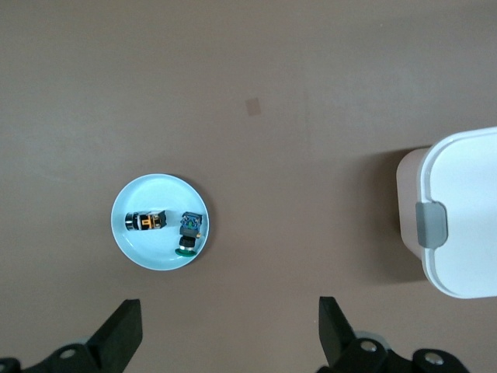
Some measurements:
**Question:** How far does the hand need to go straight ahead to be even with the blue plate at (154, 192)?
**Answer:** about 41.0 centimetres

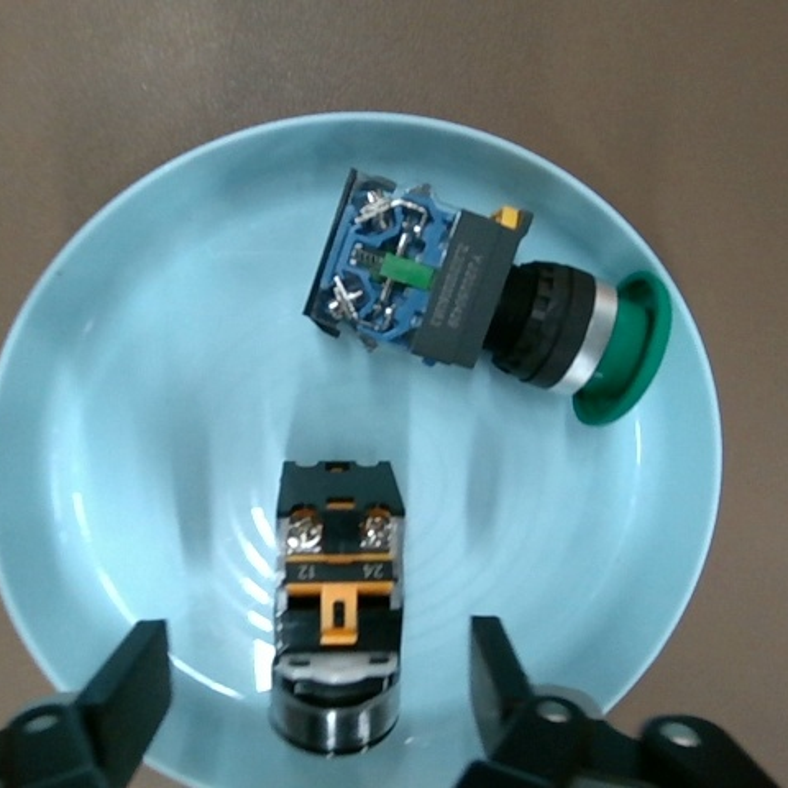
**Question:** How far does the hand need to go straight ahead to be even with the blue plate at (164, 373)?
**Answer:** about 0.6 centimetres

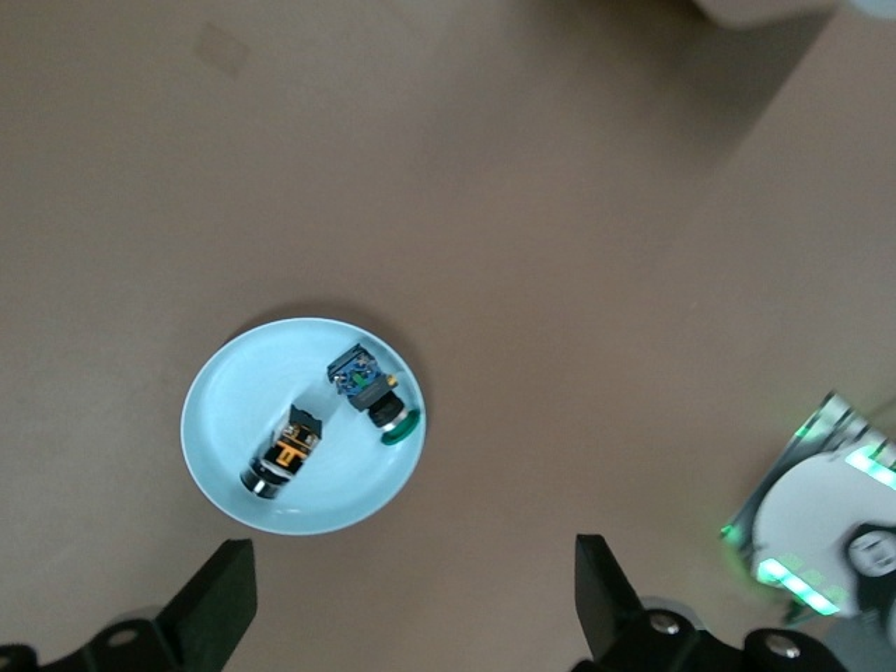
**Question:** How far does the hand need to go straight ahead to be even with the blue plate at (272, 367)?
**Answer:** about 25.9 centimetres

